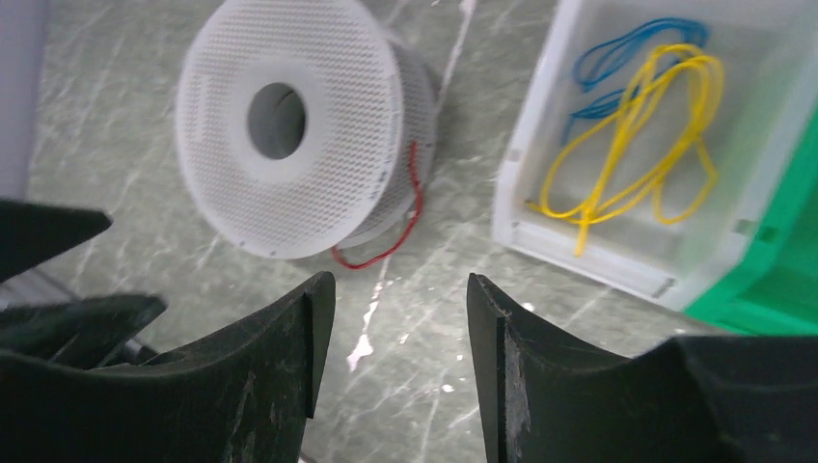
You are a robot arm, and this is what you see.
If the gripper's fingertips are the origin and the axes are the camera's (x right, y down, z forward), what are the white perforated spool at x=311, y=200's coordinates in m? (-0.068, -0.039, 0.143)
